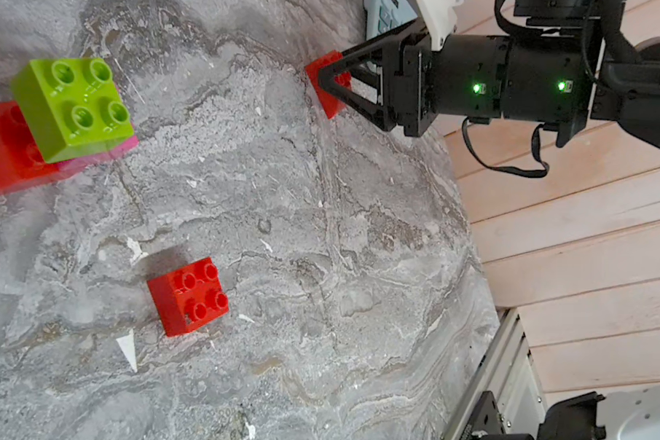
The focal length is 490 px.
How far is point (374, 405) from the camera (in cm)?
40.7
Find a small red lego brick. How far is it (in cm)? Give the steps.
Position in the image: (189, 298)
Endpoints: (158, 310), (220, 286)
Size in pixels = sqrt((220 - 158)^2 + (310 - 286)^2) = 66 px
Actual size ≈ 3.4 cm
Distance = focal length * actual size / size in pixels = 490 * 3.4 / 66 = 25.2 cm
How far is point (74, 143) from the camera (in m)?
0.186
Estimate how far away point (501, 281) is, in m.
0.774
